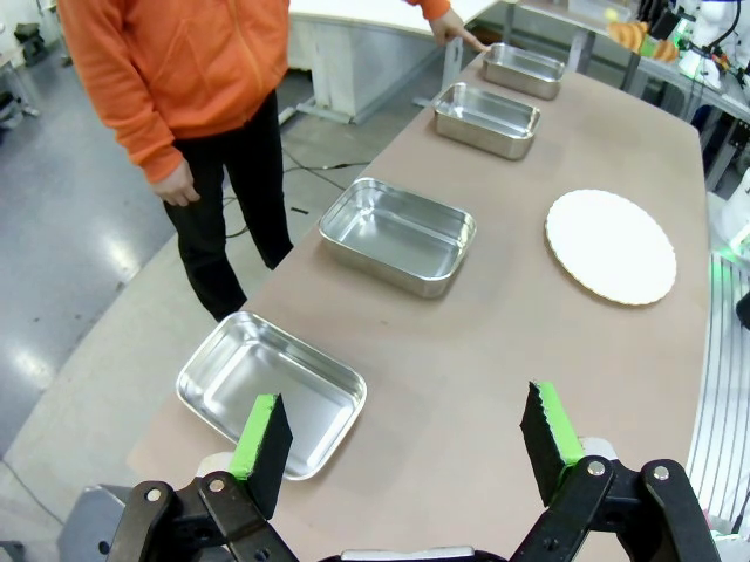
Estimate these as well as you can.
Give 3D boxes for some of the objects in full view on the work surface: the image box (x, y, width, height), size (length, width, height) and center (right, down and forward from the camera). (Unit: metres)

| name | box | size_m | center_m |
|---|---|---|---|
| rectangular metal tray | [176, 311, 191, 169] | [0.181, 0.128, 0.047] | [-0.114, 0.122, 0.439] |
| rectangular metal tray | [320, 178, 156, 119] | [0.181, 0.135, 0.051] | [0.027, -0.056, 0.561] |

